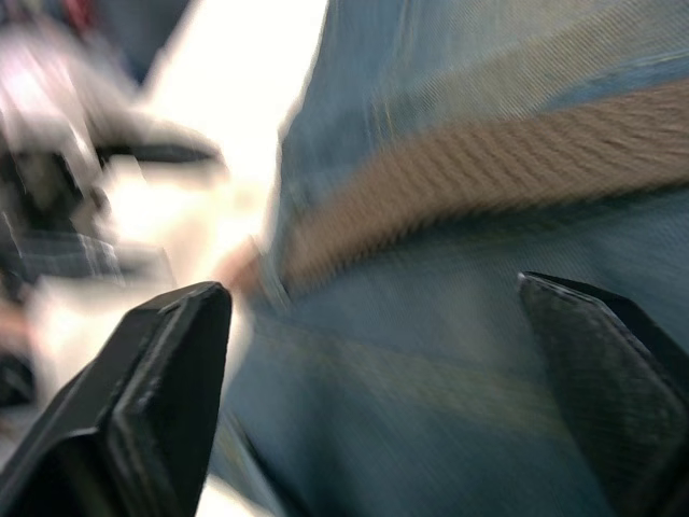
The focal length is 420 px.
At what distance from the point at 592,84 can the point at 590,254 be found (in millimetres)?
51

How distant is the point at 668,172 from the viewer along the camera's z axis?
92mm

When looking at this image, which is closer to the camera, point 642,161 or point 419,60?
point 642,161

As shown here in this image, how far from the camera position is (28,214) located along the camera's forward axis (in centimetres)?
18.1

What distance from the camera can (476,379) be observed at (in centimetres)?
10.8

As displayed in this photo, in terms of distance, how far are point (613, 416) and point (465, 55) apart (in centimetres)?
14.4

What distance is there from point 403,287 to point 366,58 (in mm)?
141

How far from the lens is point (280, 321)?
17.5 cm

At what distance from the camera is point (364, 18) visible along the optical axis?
0.240m

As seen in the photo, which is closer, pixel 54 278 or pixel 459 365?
pixel 459 365

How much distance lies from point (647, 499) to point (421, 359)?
67 millimetres

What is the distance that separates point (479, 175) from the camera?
116mm

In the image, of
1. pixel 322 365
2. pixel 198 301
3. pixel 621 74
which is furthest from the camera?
pixel 322 365

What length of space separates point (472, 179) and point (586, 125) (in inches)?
1.26

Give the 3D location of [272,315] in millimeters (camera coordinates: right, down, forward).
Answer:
(-30, 26, 180)

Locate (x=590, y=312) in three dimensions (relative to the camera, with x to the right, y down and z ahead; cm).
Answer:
(4.3, 1.0, 7.2)

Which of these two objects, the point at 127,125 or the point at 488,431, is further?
the point at 127,125

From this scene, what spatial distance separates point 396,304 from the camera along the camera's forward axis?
137 millimetres

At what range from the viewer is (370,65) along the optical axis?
214 millimetres

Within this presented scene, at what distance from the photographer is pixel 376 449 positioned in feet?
0.401

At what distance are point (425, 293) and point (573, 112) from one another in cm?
6.6

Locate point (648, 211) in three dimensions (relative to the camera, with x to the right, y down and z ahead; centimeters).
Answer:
(7.1, -1.0, 9.5)

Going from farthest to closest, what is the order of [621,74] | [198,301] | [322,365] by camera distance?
[322,365] > [621,74] > [198,301]
